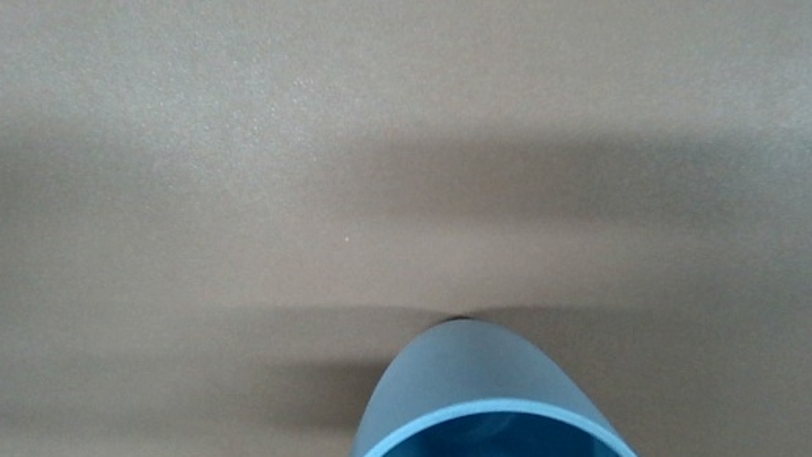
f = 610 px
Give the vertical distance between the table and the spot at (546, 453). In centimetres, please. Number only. 3.1
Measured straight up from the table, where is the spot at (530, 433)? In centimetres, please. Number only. 1.8
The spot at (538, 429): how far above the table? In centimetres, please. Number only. 2.1
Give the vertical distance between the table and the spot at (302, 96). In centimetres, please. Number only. 0.0
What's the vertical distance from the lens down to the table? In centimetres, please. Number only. 21.9
